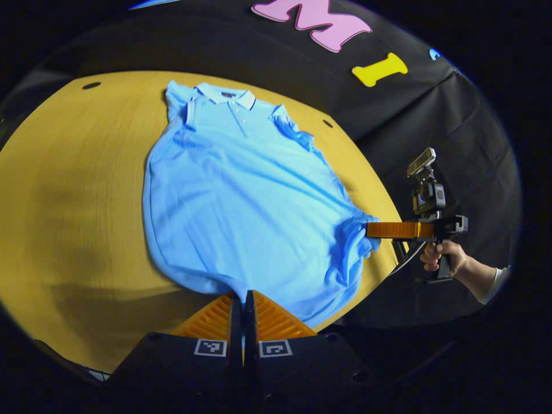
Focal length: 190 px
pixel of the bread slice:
bread slice not found
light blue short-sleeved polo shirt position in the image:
246,196
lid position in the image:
not in this picture
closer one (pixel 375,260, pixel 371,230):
pixel 371,230
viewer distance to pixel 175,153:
21 cm
